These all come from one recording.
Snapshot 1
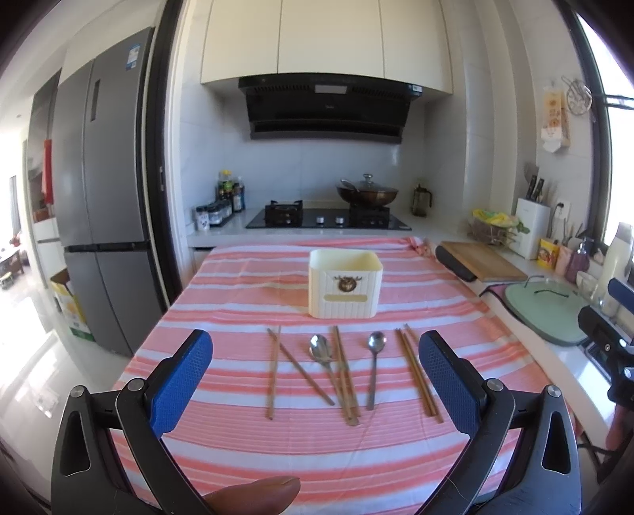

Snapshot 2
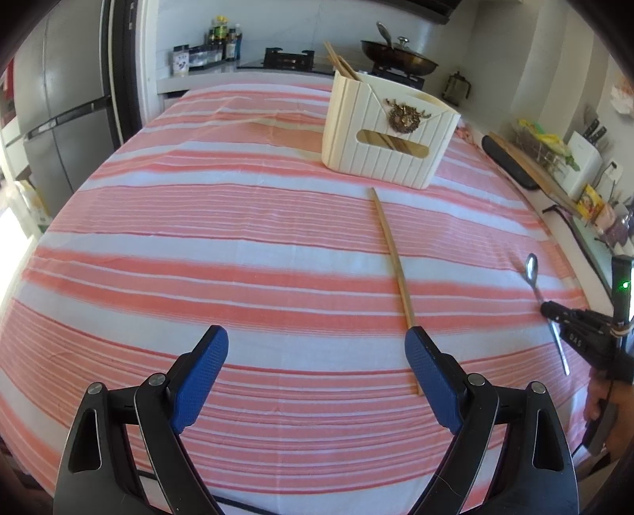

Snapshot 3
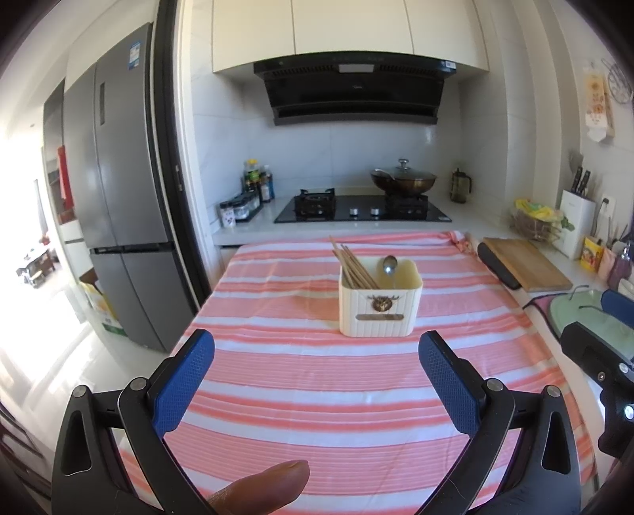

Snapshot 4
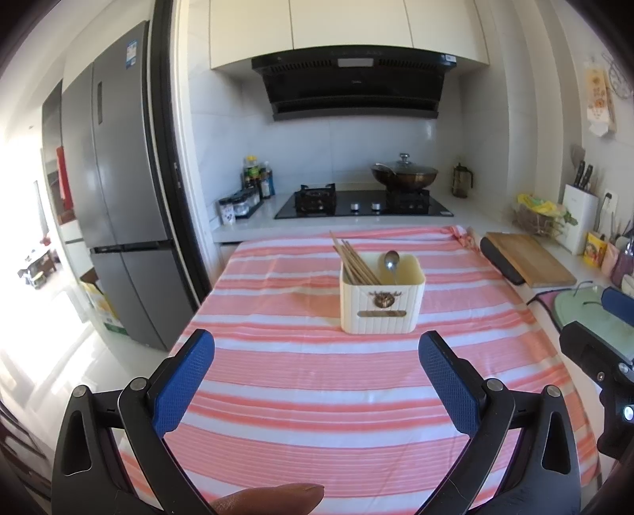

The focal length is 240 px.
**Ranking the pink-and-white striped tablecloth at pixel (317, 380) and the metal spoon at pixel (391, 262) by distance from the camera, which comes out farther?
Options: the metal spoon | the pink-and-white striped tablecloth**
the metal spoon

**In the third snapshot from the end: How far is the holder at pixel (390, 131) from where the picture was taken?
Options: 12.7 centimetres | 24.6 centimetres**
24.6 centimetres

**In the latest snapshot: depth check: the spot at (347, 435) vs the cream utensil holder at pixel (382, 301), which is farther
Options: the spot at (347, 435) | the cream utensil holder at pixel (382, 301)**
the cream utensil holder at pixel (382, 301)

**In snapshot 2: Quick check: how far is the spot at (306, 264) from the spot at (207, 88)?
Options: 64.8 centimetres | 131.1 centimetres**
64.8 centimetres

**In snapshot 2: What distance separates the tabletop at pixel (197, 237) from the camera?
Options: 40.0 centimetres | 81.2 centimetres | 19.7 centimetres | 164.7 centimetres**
19.7 centimetres

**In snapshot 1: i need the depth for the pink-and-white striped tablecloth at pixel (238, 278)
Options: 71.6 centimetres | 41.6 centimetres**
71.6 centimetres

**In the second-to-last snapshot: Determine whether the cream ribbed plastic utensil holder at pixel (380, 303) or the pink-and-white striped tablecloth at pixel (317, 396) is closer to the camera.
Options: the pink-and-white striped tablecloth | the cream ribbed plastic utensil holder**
the pink-and-white striped tablecloth

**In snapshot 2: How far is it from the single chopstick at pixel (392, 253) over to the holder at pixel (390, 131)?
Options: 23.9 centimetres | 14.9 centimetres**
14.9 centimetres

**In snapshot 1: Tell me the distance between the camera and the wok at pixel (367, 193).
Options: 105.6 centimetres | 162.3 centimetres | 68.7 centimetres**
105.6 centimetres

